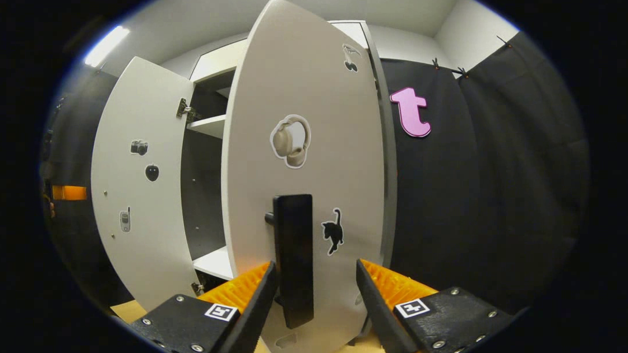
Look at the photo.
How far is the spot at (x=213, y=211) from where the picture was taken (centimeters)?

55.5

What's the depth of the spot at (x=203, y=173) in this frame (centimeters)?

51.9

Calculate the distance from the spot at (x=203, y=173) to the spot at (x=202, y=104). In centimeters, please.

25.7

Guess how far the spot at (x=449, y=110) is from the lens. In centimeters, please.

60.2

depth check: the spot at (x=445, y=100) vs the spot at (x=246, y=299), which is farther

spot at (x=445, y=100)

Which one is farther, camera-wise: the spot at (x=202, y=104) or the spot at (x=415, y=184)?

spot at (x=415, y=184)

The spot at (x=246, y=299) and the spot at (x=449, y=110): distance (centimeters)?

93.9

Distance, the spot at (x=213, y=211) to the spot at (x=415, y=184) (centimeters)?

76.2

